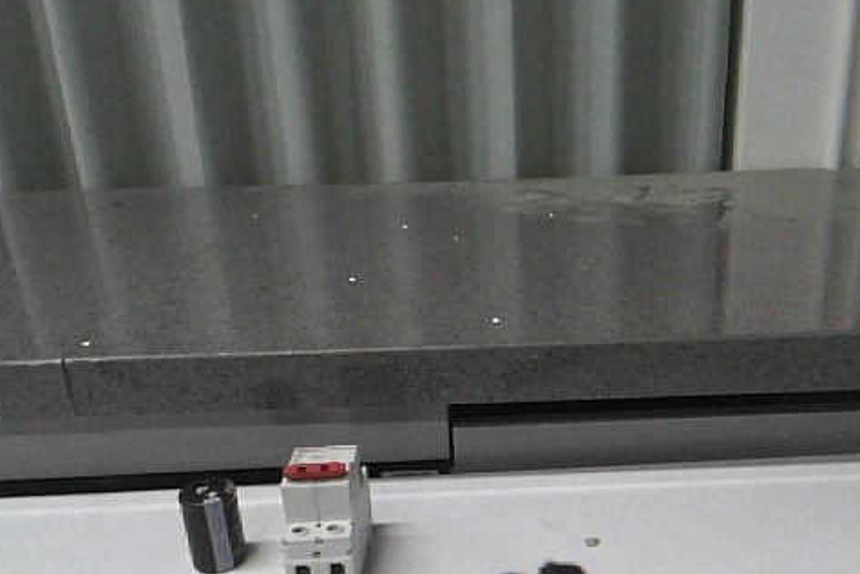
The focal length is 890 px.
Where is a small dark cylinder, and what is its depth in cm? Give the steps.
Pixel: (209, 507)
Edge pixels: (204, 481), (224, 571)
Size in pixels = √((224 − 204)² + (571 − 481)²) = 92 px
Physical size ≈ 5.2 cm
Distance from the camera = focal length × physical size ÷ size in pixels = 890 × 5.2 ÷ 92 = 50.3 cm
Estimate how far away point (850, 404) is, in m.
0.610
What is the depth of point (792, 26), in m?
1.087
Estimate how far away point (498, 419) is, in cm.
59.8
